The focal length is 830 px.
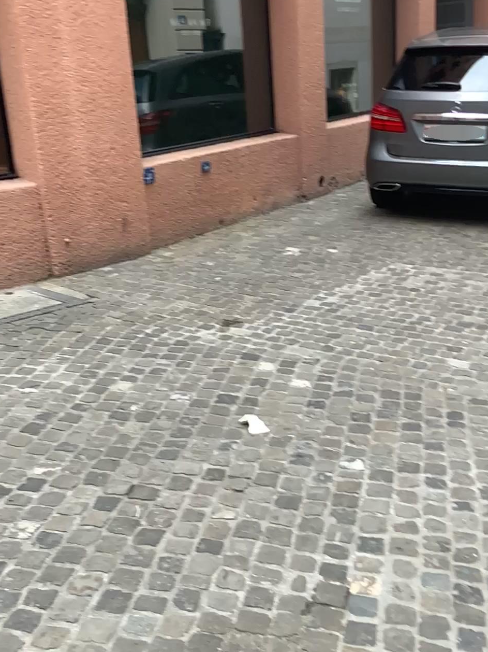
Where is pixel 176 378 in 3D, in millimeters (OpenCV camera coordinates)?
(-318, 246, 3912)

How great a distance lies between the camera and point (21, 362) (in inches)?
160

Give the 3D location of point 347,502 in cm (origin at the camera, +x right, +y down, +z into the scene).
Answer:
(37, 62, 291)

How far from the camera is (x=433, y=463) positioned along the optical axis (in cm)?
318

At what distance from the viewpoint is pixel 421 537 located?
8.88 feet

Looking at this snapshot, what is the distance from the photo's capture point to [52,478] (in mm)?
3005

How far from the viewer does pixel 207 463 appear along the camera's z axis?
3.15m

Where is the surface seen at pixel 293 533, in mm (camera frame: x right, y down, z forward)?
(163, 684, 2713)

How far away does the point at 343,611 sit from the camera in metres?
2.35

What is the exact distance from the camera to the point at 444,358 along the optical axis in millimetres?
4196

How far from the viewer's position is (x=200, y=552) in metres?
2.60

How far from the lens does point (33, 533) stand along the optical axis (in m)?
2.67
